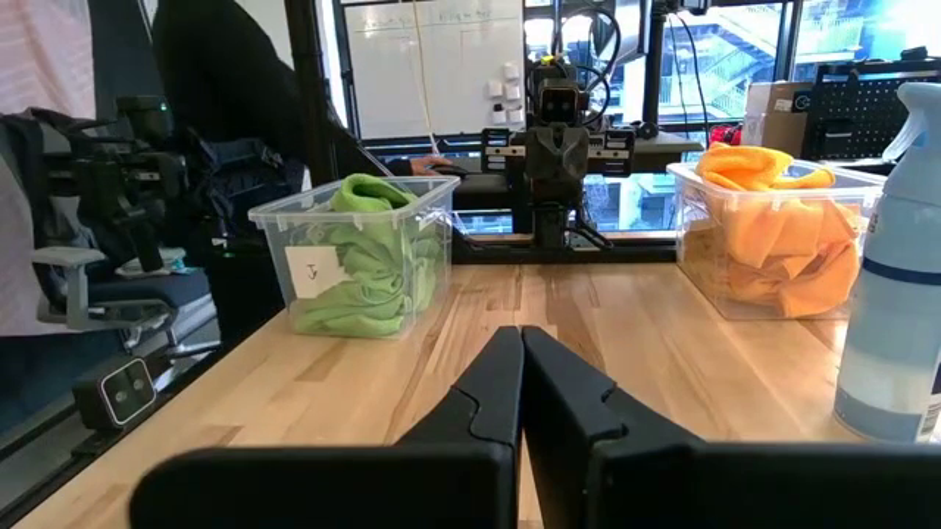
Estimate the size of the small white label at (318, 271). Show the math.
Physical size ~ 5.5 cm
Edge pixels: (313, 247), (323, 292)
Size in the image = sqrt((323 - 313)**2 + (292 - 247)**2) = 46 px
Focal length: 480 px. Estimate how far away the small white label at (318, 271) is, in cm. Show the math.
Distance from the camera = focal length * physical size / size in the image = 480 * 5.5 / 46 = 57.4 cm
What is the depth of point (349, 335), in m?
0.555
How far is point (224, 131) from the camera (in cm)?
89.0
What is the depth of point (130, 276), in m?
1.641
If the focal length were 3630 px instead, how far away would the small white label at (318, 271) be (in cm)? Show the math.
Distance from the camera = focal length * physical size / size in the image = 3630 * 5.5 / 46 = 434.0 cm
